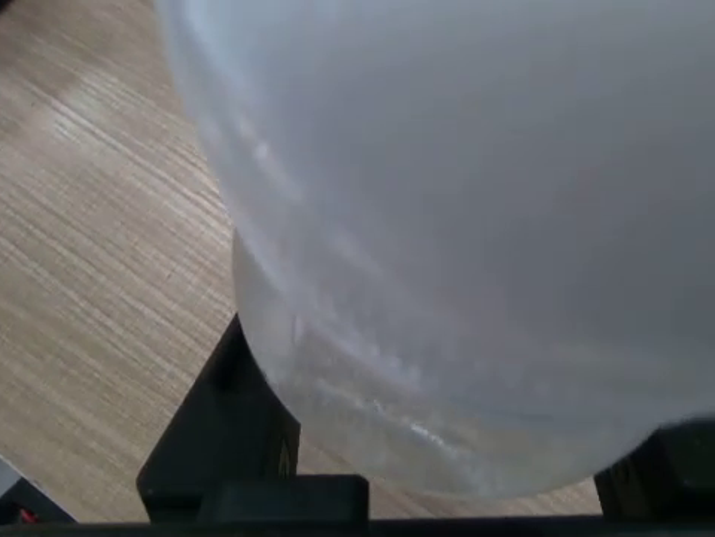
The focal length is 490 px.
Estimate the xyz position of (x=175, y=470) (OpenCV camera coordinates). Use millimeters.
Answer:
(-28, 31, 75)

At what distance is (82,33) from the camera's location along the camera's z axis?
24.5cm

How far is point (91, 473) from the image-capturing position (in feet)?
0.64

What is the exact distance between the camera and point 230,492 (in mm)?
69

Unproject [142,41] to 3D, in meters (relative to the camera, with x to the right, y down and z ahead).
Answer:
(-0.106, -0.112, 0.243)

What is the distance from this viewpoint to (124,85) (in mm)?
237

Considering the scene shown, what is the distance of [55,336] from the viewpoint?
0.21m

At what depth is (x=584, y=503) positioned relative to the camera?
170 mm

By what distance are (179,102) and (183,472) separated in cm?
20.3

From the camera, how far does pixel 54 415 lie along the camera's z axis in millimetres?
200

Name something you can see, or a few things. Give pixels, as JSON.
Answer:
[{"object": "bottle", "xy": [535, 224]}]

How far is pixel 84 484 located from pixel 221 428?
5.92 inches

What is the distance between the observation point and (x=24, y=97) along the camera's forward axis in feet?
0.78
